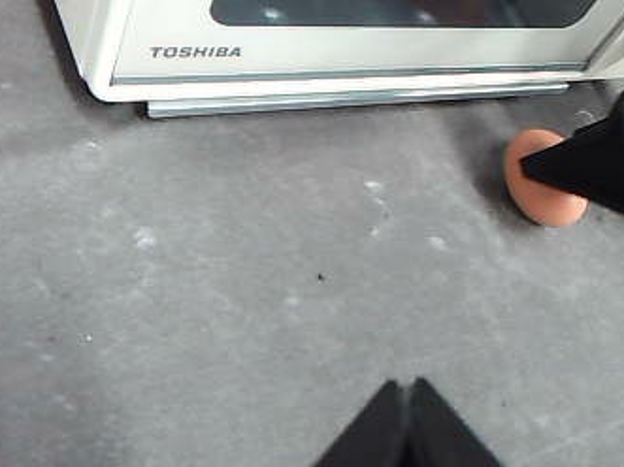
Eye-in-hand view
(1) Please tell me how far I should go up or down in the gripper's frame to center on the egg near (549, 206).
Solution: down by 98mm
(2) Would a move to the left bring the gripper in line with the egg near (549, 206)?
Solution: no
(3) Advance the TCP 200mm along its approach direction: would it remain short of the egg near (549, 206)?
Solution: yes
